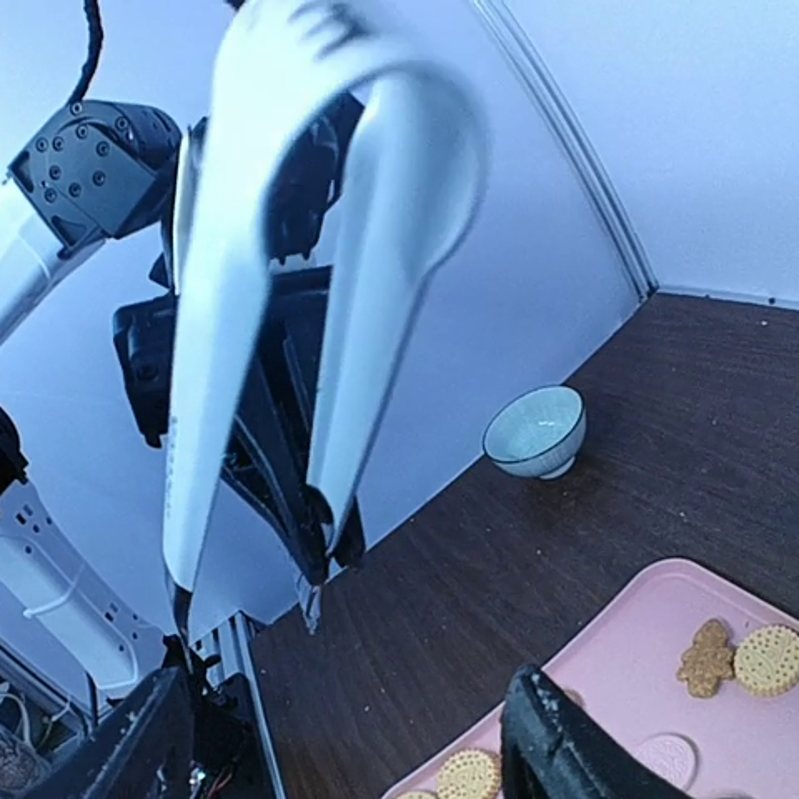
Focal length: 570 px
1. Compared with panning right, does panning the camera left carry more or less chance of the round cookie at (x=771, y=656) blocking the middle of the view?
less
2. Dragging the pink tray at (x=756, y=744) to the left in the image: away from the centre or toward the centre?
toward the centre
